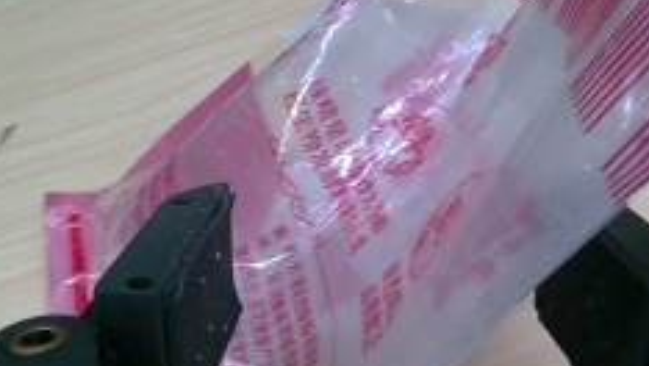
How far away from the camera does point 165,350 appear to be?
75 millimetres

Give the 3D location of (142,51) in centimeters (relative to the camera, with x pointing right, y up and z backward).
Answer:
(-9.4, 6.8, -32.2)

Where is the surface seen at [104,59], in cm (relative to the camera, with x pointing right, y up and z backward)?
(-11.4, 6.3, -32.2)

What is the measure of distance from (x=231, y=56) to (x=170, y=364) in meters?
0.246

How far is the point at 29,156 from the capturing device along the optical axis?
27.6cm

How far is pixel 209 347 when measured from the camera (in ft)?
0.286

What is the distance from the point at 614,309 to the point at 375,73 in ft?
0.193

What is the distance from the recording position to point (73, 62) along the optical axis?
1.066ft

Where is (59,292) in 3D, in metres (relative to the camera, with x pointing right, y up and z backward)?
(-0.091, -0.038, -0.208)

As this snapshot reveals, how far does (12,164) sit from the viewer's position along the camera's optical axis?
0.896 ft

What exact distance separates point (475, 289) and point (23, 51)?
328mm

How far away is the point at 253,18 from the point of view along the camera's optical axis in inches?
12.94

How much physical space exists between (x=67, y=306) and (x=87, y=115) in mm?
117

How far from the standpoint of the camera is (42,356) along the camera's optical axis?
6.8 centimetres

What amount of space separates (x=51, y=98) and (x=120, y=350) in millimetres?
261

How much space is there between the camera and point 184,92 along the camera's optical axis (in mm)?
291

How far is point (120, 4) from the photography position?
361 mm
